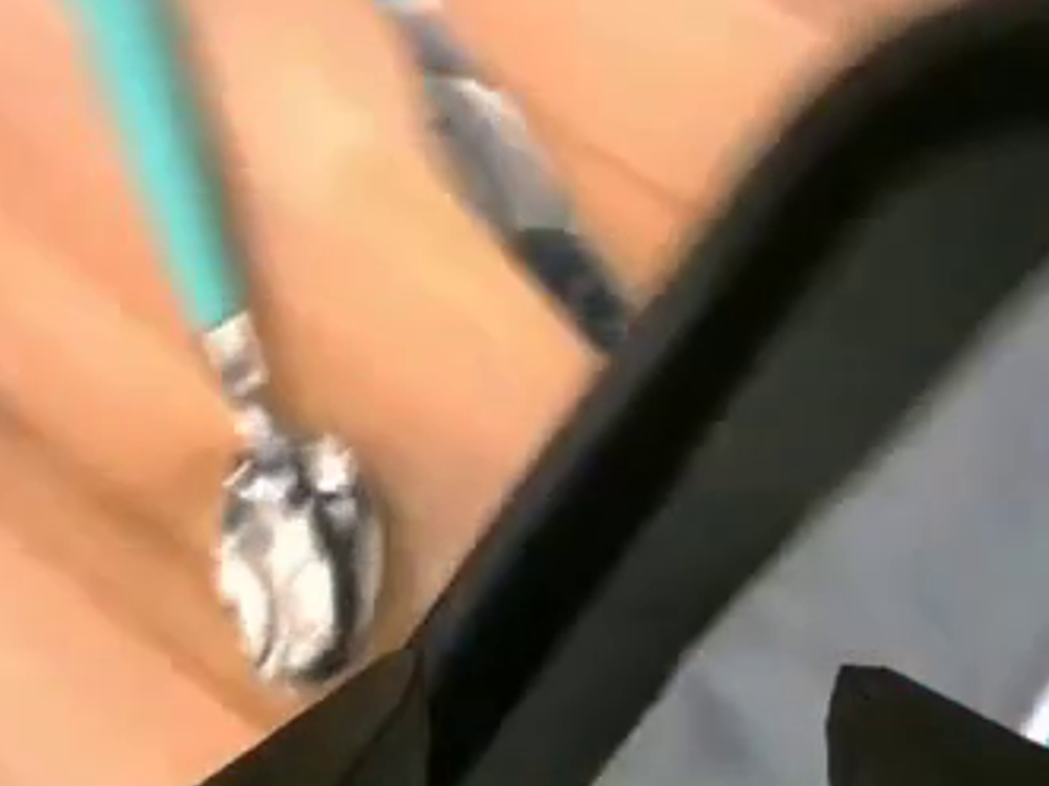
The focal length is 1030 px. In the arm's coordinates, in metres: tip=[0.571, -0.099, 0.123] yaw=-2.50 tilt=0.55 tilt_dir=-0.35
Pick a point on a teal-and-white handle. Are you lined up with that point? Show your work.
Teal-and-white handle: pixel (163, 163)
Where the gripper would land: (756, 663)
Offset right in the picture ≈ -0.156 m
Offset up in the picture ≈ 0.134 m
Picture right, in the arm's axes = (cos(yaw), sin(yaw)) = (cos(-2.50), sin(-2.50)) = (-0.801, -0.598)
Picture up, in the arm's axes = (-sin(yaw), cos(yaw)) = (0.598, -0.801)
Move = offset right × picture right + offset up × picture up = -0.156 × (-0.801, -0.598) + 0.134 × (0.598, -0.801) = (0.205, -0.014) m
New position = tip + move = (0.571, -0.099) + (0.205, -0.014) = (0.776, -0.113) m
Length of the move = √(0.205² + (-0.014)²) = 0.205 m
Lined up (within 0.02 m)? 0.205 ≥ 0.02, so no
